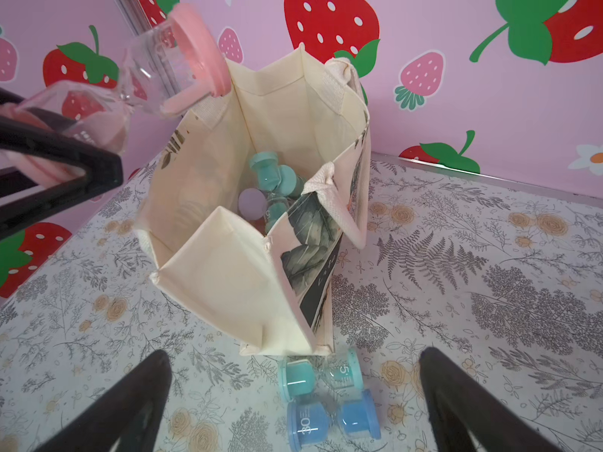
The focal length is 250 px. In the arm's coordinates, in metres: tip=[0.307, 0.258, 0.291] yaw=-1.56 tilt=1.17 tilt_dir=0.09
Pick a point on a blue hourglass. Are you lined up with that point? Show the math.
Blue hourglass: pixel (330, 420)
Spot straight below the gripper: (331, 423)
Offset right in the picture ≈ -0.001 m
Offset up in the picture ≈ 0.002 m
Picture right, in the arm's axes = (cos(yaw), sin(yaw)) = (cos(-1.56), sin(-1.56)) = (0.011, -1.000)
Picture up, in the arm's axes = (-sin(yaw), cos(yaw)) = (1.000, 0.011)
Move = offset right × picture right + offset up × picture up = -0.001 × (0.011, -1.000) + 0.002 × (1.000, 0.011) = (0.002, 0.001) m
Goal = tip + move = (0.307, 0.258) + (0.002, 0.001) = (0.309, 0.259) m
Length of the move = √(0.002² + 0.001²) = 0.002 m
Lined up (within 0.02 m)? 0.002 < 0.02, so yes
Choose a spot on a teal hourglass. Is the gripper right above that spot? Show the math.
Teal hourglass: pixel (317, 377)
Spot straight below the gripper: (331, 423)
Offset right in the picture ≈ -0.015 m
Offset up in the picture ≈ 0.045 m
Picture right, in the arm's axes = (cos(yaw), sin(yaw)) = (cos(-1.56), sin(-1.56)) = (0.011, -1.000)
Picture up, in the arm's axes = (-sin(yaw), cos(yaw)) = (1.000, 0.011)
Move = offset right × picture right + offset up × picture up = -0.015 × (0.011, -1.000) + 0.045 × (1.000, 0.011) = (0.045, 0.015) m
Goal = tip + move = (0.307, 0.258) + (0.045, 0.015) = (0.352, 0.273) m
Length of the move = √(0.045² + 0.015²) = 0.047 m
Lined up (within 0.02 m)? 0.047 ≥ 0.02, so no
